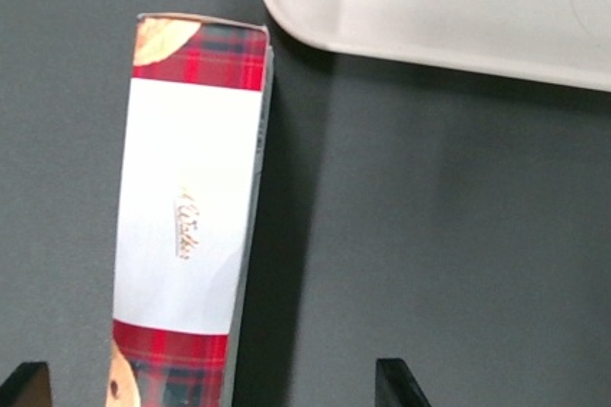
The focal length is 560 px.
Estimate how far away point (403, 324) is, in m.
0.24
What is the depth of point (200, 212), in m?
0.16
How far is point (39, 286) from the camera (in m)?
0.26
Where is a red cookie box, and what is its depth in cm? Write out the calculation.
Pixel: (178, 291)
Edge pixels: (115, 264), (243, 277)
Size in pixels = √((243 − 115)² + (277 − 264)²) = 129 px
Real size ≈ 3.8 cm
Distance from the camera = focal length × real size ÷ size in pixels = 560 × 3.8 ÷ 129 = 16.5 cm
